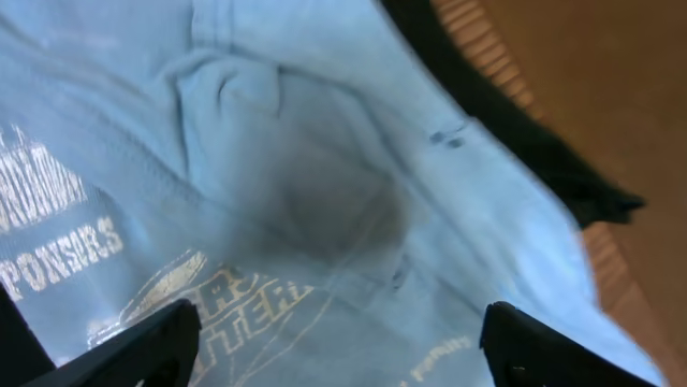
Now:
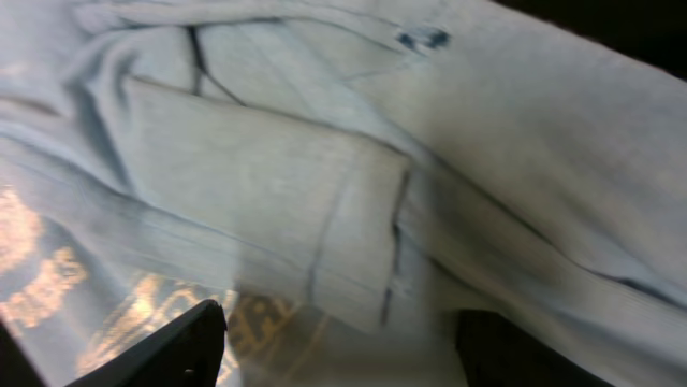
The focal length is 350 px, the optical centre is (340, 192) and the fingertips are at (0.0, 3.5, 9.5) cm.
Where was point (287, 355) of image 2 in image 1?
[294, 329]
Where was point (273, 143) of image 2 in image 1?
[337, 174]
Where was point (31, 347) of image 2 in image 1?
[31, 311]
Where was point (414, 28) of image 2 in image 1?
[446, 131]
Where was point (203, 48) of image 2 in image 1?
[284, 87]
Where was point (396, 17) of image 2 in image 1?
[438, 122]
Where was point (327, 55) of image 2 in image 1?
[385, 128]
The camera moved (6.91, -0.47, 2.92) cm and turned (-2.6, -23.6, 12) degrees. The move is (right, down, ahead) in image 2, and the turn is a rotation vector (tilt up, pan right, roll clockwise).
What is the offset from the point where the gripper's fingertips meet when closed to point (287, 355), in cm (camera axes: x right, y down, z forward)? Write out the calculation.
Same point in image 1: (294, 329)
Lens distortion: small
Corrected for the turn = (294, 329) rotated by (2.6, 23.6, -12) degrees = (469, 308)
Disparity in x = 469 - 287 = 182 px
Pixels from centre = 469 - 340 = 129 px
Depth = (focal length * move right - pixels from centre * move ahead) / disparity = (350 * 6.91 - 129 * 2.92) / 182 = (2418.5 - 376.68) / 182 = 2041.82 / 182 = 11.2 cm
Right of the camera = (x - centre x) * depth / focal length = (287 - 340) * 11.2 / 350 = -1.7 cm
Down from the camera = (y - centre y) * depth / focal length = (355 - 192) * 11.2 / 350 = 5.2 cm
Offset = (right, down, depth) - fingertips = (-1.7, 5.2, 11.2) - (0.0, 3.5, 9.5) = (-1.7, 1.7, 1.7) cm
If I closed now, would that point be between the fingertips? no
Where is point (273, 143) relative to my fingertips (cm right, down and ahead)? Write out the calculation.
Same point in image 1: (337, 174)
Lens distortion: small
Corrected for the turn = (337, 174) rotated by (2.6, 23.6, -12) degrees = (482, 141)
Disparity in x = 482 - 273 = 209 px
Pixels from centre = 482 - 340 = 142 px
Depth = (focal length * move right - pixels from centre * move ahead) / disparity = (350 * 6.91 - 142 * 2.92) / 209 = (2418.5 - 414.64) / 209 = 2003.86 / 209 = 9.6 cm
Right of the camera = (x - centre x) * depth / focal length = (273 - 340) * 9.6 / 350 = -1.8 cm
Down from the camera = (y - centre y) * depth / focal length = (143 - 192) * 9.6 / 350 = -1.3 cm
Offset = (right, down, depth) - fingertips = (-1.8, -1.3, 9.6) - (0.0, 3.5, 9.5) = (-1.8, -4.8, 0.1) cm
If I closed now, would that point be between the fingertips? no
